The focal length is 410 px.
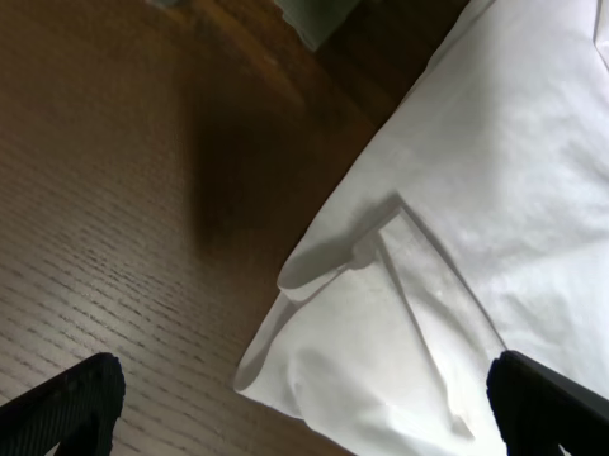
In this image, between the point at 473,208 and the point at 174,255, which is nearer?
the point at 174,255

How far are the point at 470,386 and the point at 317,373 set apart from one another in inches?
3.51

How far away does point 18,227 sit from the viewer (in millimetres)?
173

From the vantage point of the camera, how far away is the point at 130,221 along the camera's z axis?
182mm

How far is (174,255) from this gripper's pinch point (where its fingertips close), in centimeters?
11.2

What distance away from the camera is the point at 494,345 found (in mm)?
228

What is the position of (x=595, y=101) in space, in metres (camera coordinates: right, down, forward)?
(0.160, -0.069, 0.223)

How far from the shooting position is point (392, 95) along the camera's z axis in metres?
0.201

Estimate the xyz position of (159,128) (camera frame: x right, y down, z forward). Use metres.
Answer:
(-0.063, -0.044, 0.180)

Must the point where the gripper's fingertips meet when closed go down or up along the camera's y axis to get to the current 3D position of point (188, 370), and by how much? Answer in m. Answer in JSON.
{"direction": "down", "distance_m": 0.034}

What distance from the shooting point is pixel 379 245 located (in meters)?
0.207

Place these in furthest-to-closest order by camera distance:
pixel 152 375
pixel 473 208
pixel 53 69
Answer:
pixel 473 208
pixel 152 375
pixel 53 69

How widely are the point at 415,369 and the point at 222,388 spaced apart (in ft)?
0.331

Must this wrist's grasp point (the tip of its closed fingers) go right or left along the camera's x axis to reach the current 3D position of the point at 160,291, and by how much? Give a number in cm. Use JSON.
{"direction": "left", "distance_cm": 6.5}

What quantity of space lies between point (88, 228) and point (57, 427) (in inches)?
4.82

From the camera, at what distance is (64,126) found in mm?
172

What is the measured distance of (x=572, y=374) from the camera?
24.1cm

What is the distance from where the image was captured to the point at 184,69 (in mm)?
179

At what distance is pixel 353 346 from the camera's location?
0.210 metres

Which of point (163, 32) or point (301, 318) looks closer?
point (163, 32)

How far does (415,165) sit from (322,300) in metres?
0.082

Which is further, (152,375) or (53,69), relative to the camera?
(152,375)

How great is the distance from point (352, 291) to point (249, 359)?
0.197 feet

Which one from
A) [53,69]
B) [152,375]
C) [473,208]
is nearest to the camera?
[53,69]

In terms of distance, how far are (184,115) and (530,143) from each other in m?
0.178

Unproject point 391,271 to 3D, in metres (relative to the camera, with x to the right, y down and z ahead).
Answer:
(0.044, 0.022, 0.210)

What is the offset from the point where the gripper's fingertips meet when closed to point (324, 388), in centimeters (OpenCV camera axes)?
(1.0, 4.8, 11.4)
